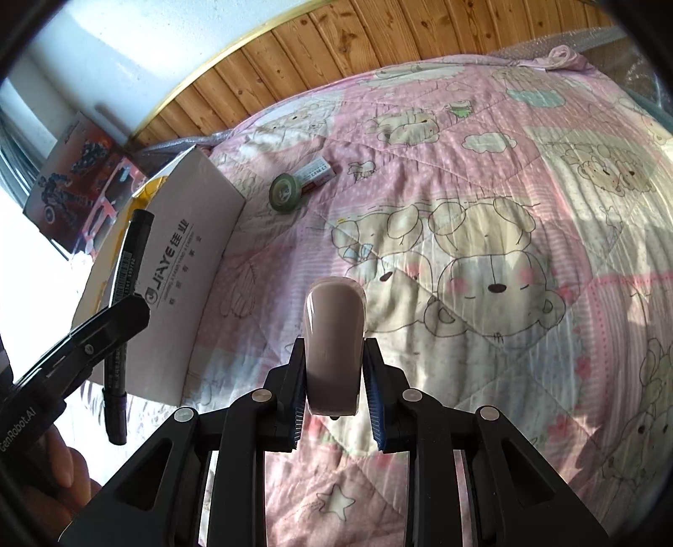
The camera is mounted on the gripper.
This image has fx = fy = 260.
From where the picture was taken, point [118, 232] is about 34.6 centimeters away.
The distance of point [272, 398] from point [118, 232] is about 47.3 centimeters.
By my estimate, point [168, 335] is 23.5 centimeters from the camera.
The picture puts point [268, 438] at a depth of 6.5 centimeters.
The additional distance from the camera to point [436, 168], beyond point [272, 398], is 16.3 centimeters.
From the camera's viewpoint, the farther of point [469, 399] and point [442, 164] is point [442, 164].
